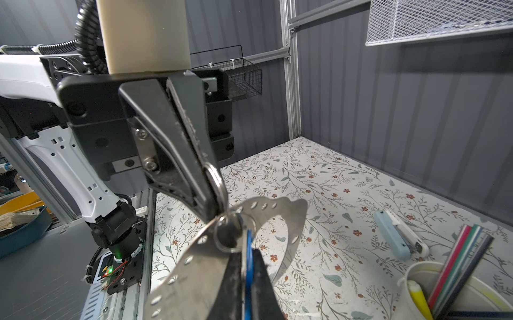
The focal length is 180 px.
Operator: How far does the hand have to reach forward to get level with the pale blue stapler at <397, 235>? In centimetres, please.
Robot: That'd be 19.2cm.
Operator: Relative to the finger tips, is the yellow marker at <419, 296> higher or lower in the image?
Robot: In the image, the yellow marker at <419, 296> appears lower than the finger tips.
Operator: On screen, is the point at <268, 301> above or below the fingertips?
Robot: The point at <268, 301> appears below the fingertips in the image.
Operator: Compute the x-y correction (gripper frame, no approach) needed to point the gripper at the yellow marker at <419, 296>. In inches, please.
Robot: Shift 8.4in to the right and 6.2in down.
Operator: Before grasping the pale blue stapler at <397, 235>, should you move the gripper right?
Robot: Yes
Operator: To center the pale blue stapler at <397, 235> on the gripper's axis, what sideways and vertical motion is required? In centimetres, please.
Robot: It's 30.7cm to the right and 21.1cm down.
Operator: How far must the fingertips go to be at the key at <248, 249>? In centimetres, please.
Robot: Something like 1.3cm.
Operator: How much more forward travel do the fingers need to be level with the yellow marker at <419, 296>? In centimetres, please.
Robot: Something like 6.1cm.
